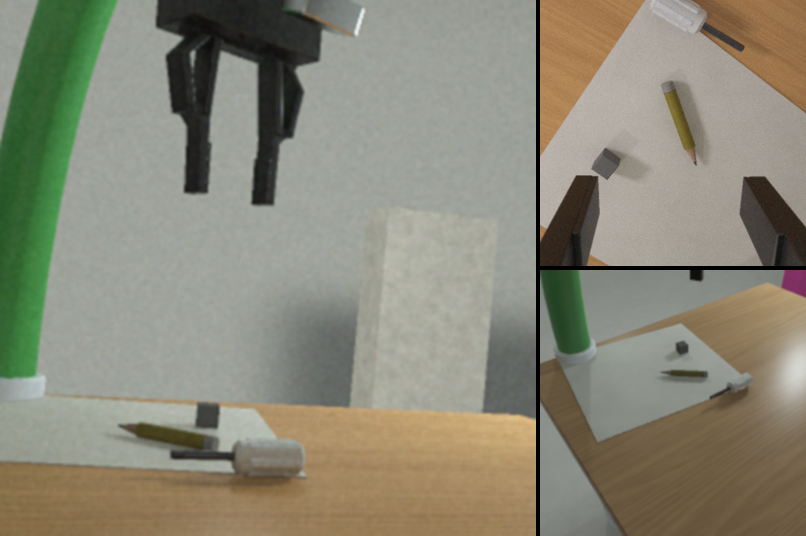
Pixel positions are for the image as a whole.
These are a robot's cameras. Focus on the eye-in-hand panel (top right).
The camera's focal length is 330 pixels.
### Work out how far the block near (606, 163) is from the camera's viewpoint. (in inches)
13.3in

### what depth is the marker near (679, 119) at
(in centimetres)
33.5cm

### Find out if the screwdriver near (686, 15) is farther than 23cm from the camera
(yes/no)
yes

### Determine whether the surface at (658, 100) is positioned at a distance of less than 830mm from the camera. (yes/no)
yes

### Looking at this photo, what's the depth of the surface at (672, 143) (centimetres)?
35.7cm

